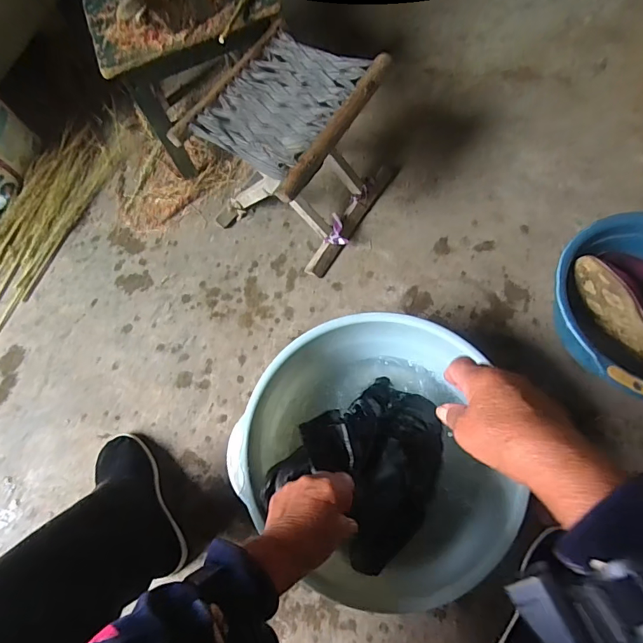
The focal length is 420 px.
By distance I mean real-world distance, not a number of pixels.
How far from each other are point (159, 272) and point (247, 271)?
0.200 meters

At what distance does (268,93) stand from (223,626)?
2.540 feet

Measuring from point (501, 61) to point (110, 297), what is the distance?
121.2 centimetres

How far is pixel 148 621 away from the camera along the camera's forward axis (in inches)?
10.83

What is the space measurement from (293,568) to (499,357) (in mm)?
540

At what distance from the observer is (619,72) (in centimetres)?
114.0

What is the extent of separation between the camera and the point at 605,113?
1.061 metres

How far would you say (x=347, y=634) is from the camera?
0.606 metres

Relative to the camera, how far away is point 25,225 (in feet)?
3.372

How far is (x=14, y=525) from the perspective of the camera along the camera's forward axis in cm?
72.8

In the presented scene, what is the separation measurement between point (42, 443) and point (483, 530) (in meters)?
0.767

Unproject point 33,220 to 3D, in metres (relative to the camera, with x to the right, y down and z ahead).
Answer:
(-0.709, -0.248, 1.030)

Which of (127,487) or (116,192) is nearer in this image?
(127,487)

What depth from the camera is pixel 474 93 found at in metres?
1.130

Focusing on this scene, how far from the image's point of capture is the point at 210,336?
819 mm

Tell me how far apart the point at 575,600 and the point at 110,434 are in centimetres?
74.4

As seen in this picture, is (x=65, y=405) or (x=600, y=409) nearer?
(x=600, y=409)

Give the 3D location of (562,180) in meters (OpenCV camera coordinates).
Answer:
(0.538, -0.314, 0.933)

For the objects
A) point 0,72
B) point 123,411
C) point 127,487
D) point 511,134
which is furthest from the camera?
point 0,72

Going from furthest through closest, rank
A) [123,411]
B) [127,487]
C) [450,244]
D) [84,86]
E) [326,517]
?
[84,86] > [450,244] > [123,411] > [127,487] > [326,517]

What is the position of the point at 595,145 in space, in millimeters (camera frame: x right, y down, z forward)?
(651, -419, 993)

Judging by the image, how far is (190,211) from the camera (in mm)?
989
